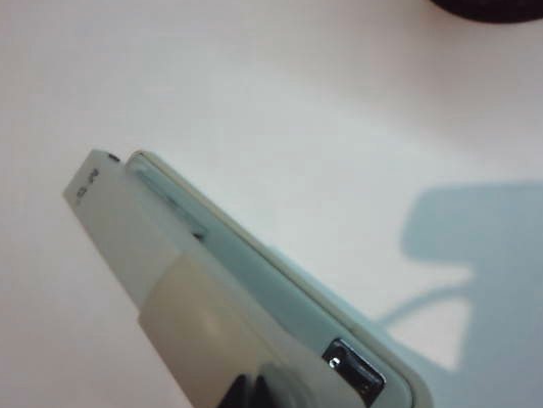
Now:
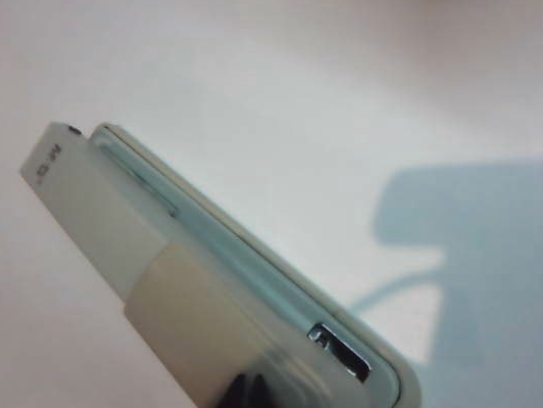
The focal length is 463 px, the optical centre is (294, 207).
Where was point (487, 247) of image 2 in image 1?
[513, 265]
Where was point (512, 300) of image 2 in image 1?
[538, 315]
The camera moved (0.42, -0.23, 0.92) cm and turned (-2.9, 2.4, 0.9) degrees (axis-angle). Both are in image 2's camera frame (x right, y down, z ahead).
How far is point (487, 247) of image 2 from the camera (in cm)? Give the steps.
In image 1: (513, 265)
Lens distortion: small
With the camera's turn undone = (513, 265) rotated by (2.9, -2.4, -0.9) degrees = (489, 237)
Disparity in y = 237 - 247 = -10 px
Pixels from centre = 237 - 207 = 30 px
Depth = (focal length * move down - pixels from centre * move ahead) / disparity = (463 * (-0.23) - 30 * 0.92) / (-10) = (-106.49 - 27.6) / (-10) = -134.09 / (-10) = 13.4 cm
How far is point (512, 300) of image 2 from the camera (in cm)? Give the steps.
In image 1: (538, 315)
Lens distortion: small
With the camera's turn undone = (538, 315) rotated by (2.9, -2.4, -0.9) degrees = (513, 285)
Disparity in y = 285 - 300 = -15 px
Pixels from centre = 285 - 207 = 78 px
Depth = (focal length * move down - pixels from centre * move ahead) / disparity = (463 * (-0.23) - 78 * 0.92) / (-15) = (-106.49 - 71.76) / (-15) = -178.25 / (-15) = 11.9 cm
